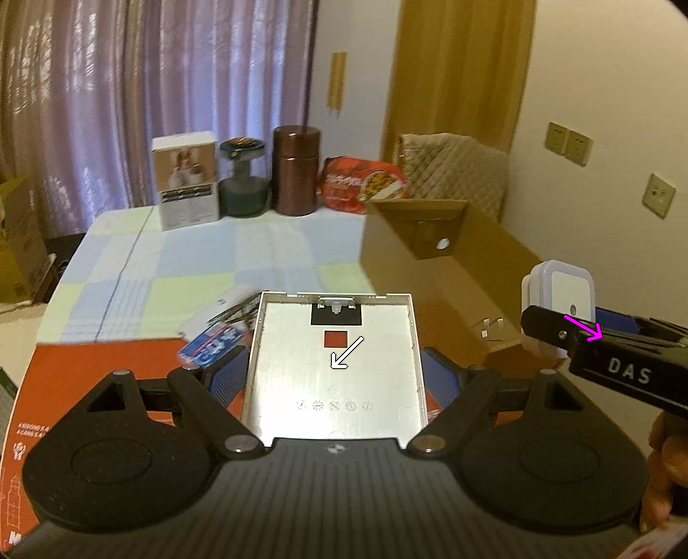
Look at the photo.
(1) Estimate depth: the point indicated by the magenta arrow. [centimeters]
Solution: 11.3
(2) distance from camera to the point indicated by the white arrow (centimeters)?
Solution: 15.4
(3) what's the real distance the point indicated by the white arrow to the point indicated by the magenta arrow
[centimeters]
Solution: 13.6
